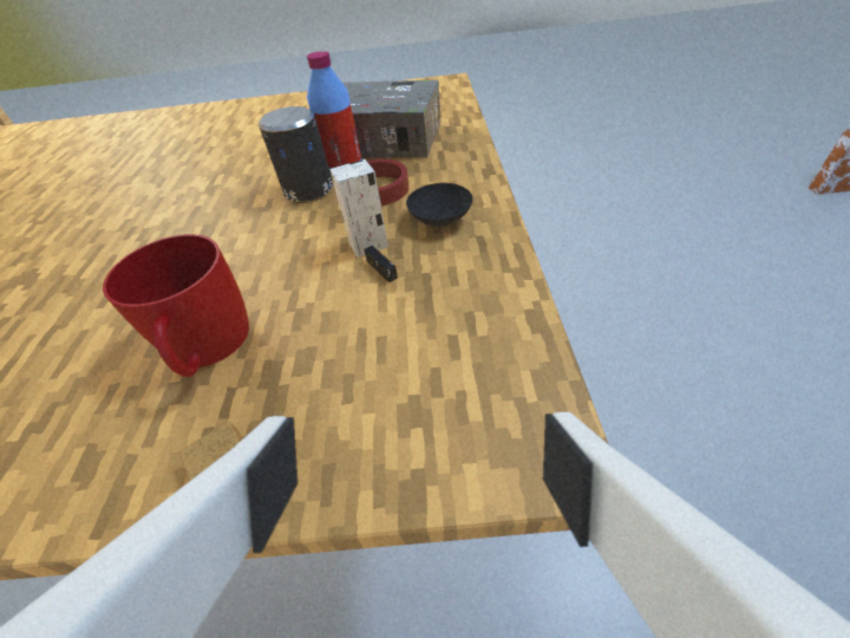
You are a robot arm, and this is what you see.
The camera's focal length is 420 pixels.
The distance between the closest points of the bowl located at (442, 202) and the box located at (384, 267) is 6.6 centimeters.
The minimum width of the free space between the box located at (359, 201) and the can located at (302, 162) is 12.4 centimeters.
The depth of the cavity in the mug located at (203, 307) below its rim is 9.2 centimeters.
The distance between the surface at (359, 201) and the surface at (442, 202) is 14.1 centimeters.
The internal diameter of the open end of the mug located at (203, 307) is 9.4 centimeters.
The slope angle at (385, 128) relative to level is 90°.
